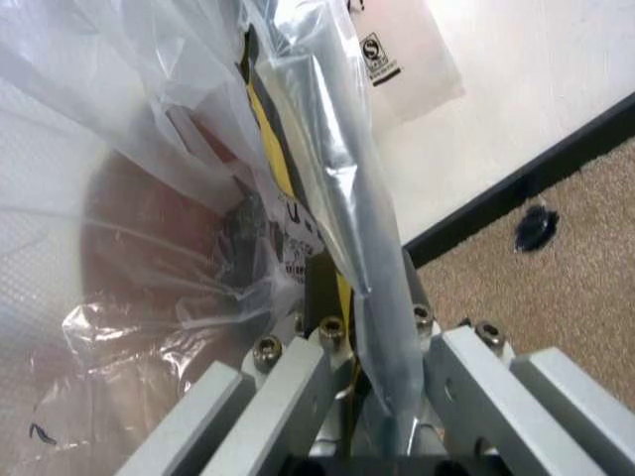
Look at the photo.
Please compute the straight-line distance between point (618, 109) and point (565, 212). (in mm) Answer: 106
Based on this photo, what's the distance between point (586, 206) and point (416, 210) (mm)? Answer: 213
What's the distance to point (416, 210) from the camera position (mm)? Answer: 496
